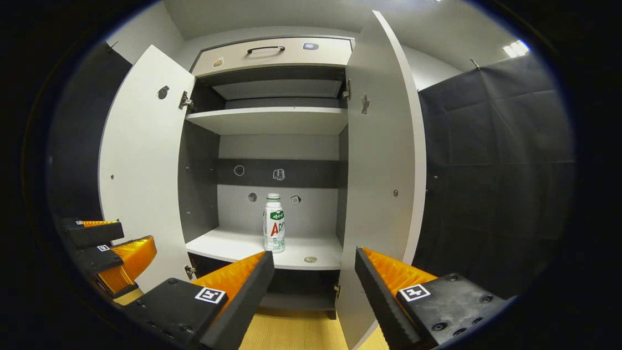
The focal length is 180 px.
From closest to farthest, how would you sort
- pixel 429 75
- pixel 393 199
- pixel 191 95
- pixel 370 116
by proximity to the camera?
pixel 393 199 < pixel 370 116 < pixel 191 95 < pixel 429 75

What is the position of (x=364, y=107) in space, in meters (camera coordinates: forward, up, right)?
(0.294, 0.140, 0.098)

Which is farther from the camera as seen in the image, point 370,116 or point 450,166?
point 450,166

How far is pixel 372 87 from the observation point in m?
0.245

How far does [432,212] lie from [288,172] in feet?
3.005

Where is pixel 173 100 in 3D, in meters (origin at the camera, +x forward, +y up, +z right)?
(0.323, 0.222, -0.364)

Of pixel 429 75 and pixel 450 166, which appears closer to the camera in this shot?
pixel 450 166

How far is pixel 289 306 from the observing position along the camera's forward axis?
47.4 centimetres

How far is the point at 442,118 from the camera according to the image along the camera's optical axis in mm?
845

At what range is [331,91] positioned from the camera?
2.017 ft

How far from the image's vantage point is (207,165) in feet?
1.980

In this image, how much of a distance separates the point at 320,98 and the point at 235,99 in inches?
14.87

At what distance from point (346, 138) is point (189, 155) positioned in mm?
506

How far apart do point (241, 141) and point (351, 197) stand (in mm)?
549

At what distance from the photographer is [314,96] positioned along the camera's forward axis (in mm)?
677

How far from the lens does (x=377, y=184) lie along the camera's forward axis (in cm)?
24.4

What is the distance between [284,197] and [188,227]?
15.86 inches

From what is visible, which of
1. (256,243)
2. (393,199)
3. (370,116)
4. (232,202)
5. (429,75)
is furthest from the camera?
(429,75)

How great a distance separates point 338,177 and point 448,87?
1.009 metres

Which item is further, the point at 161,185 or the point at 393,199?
the point at 161,185

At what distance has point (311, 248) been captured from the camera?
558 mm

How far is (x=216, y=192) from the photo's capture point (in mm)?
692

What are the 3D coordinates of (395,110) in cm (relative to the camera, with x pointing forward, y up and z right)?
(18.2, 8.8, 10.1)
